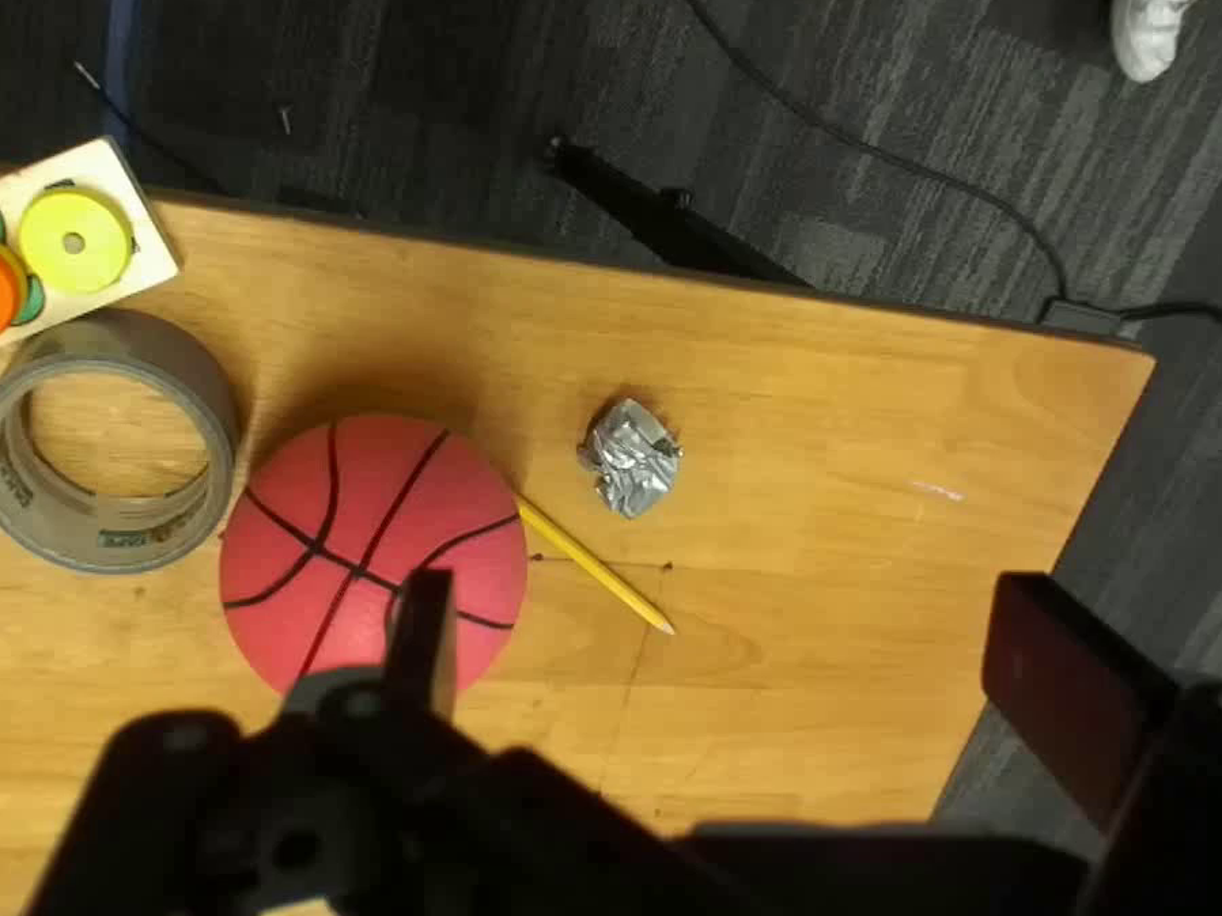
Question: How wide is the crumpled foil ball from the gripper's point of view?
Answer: Approximately 50 millimetres.

